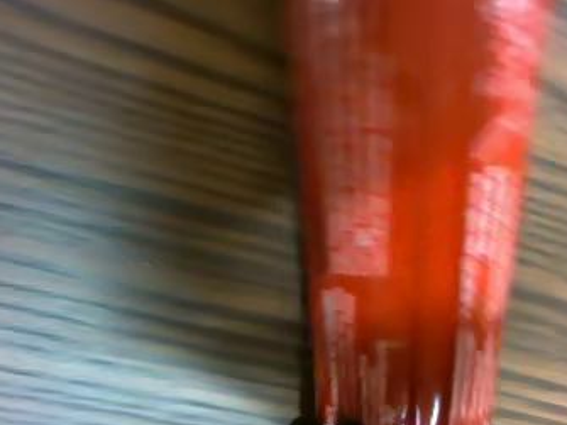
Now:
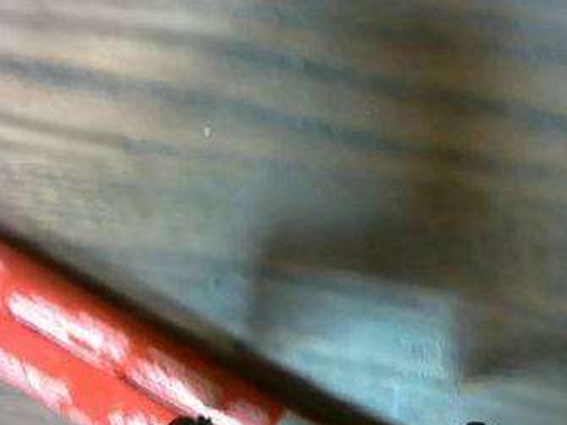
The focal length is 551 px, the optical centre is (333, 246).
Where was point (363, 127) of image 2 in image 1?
out of view
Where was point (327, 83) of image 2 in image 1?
out of view
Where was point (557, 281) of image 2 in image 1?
out of view
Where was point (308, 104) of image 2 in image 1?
out of view
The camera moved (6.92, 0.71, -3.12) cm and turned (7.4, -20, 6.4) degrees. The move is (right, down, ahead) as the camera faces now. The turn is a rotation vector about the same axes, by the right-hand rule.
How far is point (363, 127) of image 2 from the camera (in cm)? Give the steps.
Match in image 1: out of view, so can't triangulate
Depth by eye ≈ 9.4 cm
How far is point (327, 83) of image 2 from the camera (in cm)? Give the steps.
Match in image 1: out of view, so can't triangulate
Depth by eye ≈ 9.2 cm
